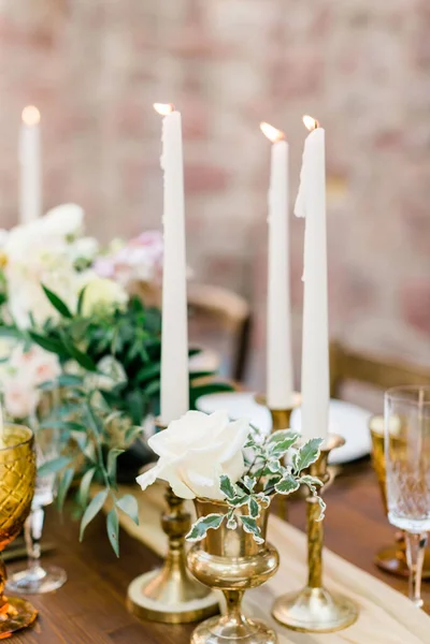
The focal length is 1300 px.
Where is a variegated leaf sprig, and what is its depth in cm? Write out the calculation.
Pixel: (263, 482)
Edges: (188, 540), (319, 438)
Apparent size = √((319 − 188)² + (540 − 438)²) = 166 px
Actual size ≈ 12.2 cm
Depth = focal length × actual size ÷ apparent size = 1300 × 12.2 ÷ 166 = 95.5 cm
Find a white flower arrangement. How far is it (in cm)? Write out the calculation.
Pixel: (231, 467)
Edges: (158, 460), (319, 482)
Apparent size = √((319 − 158)² + (482 − 460)²) = 162 px
Actual size ≈ 11.9 cm
Depth = focal length × actual size ÷ apparent size = 1300 × 11.9 ÷ 162 = 95.5 cm
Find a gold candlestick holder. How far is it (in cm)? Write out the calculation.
Pixel: (315, 595)
Edges: (313, 631), (328, 436)
Apparent size = √((328 − 313)² + (631 − 436)²) = 196 px
Actual size ≈ 15.9 cm
Depth = focal length × actual size ÷ apparent size = 1300 × 15.9 ÷ 196 = 105.5 cm
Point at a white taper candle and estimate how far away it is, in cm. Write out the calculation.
Pixel: (314, 284)
Edges: (314, 120), (317, 436)
Apparent size = √((317 − 314)² + (436 − 120)²) = 316 px
Actual size ≈ 24.9 cm
Depth = focal length × actual size ÷ apparent size = 1300 × 24.9 ÷ 316 = 102.4 cm
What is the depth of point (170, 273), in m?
1.053
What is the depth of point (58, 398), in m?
1.267
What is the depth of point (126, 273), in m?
1.347
